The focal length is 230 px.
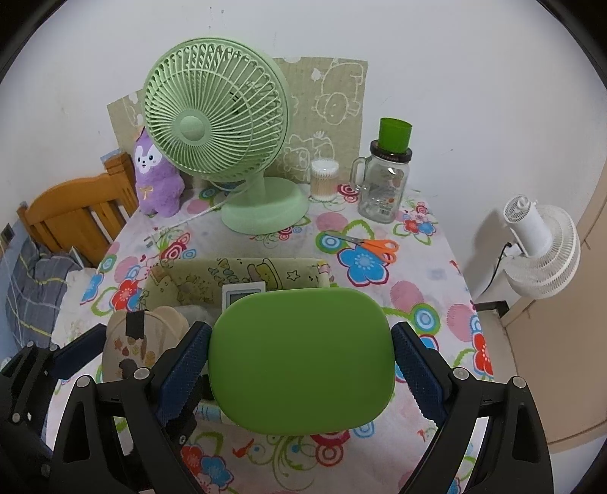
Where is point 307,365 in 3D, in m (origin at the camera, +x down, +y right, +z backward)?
(0.048, 0.003, -0.100)

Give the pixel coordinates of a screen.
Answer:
(239, 295)

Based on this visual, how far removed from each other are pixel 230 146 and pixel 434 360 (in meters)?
0.28

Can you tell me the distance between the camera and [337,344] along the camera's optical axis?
104mm

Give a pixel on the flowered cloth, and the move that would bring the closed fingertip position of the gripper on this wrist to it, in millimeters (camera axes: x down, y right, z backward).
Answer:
(417, 296), offset (17, 169, -181)

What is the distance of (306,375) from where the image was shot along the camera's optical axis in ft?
0.32

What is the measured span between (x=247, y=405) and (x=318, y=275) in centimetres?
15.5

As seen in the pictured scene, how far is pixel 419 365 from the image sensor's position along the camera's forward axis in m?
0.08

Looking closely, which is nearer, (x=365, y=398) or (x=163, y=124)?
(x=365, y=398)

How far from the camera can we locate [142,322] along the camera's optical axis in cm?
11.5

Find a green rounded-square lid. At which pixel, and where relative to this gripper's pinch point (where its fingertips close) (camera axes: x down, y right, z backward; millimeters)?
(302, 359), offset (9, -1, 28)

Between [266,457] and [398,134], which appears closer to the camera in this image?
[266,457]

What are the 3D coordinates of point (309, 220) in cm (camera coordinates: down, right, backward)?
(-7.3, 1.3, -42.4)

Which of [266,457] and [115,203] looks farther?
[115,203]

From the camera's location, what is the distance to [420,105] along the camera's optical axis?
35.9 cm

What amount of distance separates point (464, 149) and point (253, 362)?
1.990ft

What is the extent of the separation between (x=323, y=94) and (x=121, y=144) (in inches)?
19.98

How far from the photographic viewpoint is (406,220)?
0.42 m

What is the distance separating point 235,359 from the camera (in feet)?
0.33

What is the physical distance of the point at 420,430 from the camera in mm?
189
